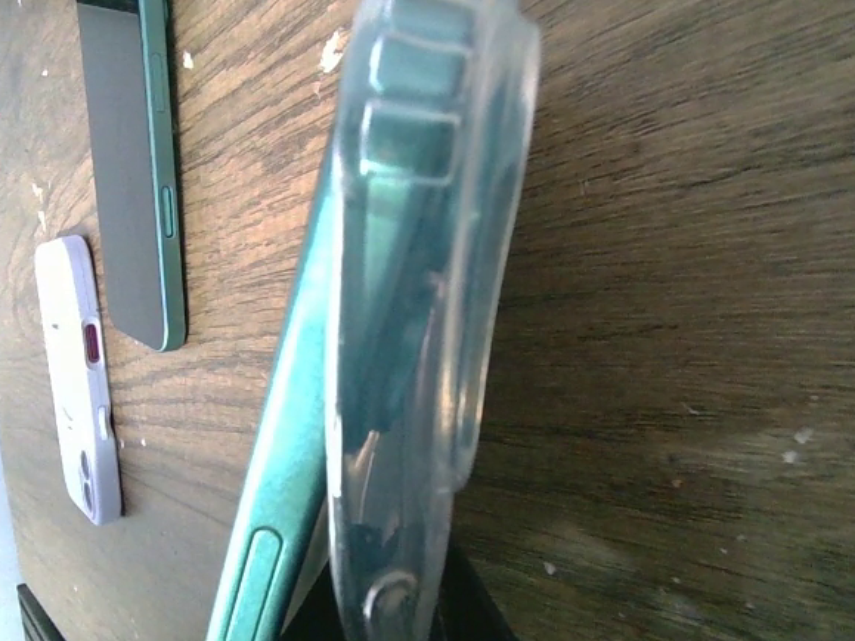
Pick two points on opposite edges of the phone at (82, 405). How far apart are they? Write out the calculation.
Actual size ≈ 14.7 cm
Endpoints: (59, 239), (99, 522)
Size in the image = √((99 - 59)² + (522 - 239)²) = 286 px
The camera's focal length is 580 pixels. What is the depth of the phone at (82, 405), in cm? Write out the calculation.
Distance = focal length · actual size / size in the image = 580 · 14.7 / 286 = 29.8 cm
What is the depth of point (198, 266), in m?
0.197
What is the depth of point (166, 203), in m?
0.196
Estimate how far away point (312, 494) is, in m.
0.063
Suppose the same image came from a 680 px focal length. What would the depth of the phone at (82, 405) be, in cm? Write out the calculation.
Distance = focal length · actual size / size in the image = 680 · 14.7 / 286 = 35.0 cm
